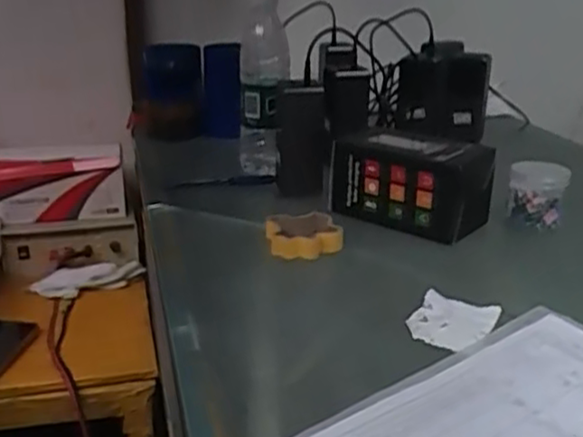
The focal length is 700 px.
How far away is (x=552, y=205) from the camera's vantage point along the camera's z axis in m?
0.74

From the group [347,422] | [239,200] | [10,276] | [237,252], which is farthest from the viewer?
[10,276]

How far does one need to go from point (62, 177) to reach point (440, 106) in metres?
0.56

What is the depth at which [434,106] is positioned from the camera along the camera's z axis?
1018 millimetres

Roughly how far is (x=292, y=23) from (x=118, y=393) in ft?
1.84

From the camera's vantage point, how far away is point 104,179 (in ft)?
3.41

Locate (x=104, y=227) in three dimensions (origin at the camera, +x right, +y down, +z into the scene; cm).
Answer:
(-28.2, 1.4, 105.1)

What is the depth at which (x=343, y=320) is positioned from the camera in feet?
2.53

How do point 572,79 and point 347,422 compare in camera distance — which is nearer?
point 347,422

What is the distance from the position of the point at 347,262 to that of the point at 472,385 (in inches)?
10.56

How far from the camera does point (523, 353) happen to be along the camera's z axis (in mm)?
516

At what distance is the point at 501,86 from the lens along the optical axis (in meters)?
1.22

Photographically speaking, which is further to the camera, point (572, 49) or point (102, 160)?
point (572, 49)

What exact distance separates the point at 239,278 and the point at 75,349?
0.39 m

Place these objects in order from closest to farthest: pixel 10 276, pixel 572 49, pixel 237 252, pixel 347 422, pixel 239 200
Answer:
pixel 347 422 → pixel 237 252 → pixel 239 200 → pixel 10 276 → pixel 572 49

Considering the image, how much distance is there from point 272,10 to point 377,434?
615mm

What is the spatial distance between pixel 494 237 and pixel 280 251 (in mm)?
237

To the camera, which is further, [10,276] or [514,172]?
[10,276]

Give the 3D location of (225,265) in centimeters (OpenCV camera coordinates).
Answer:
(-6.8, 4.9, 71.9)

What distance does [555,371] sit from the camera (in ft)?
1.62

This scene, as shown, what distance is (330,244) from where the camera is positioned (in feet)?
2.25

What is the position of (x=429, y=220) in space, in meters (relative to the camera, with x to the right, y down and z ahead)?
(0.139, 0.002, 0.714)

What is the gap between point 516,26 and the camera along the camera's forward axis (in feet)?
3.90
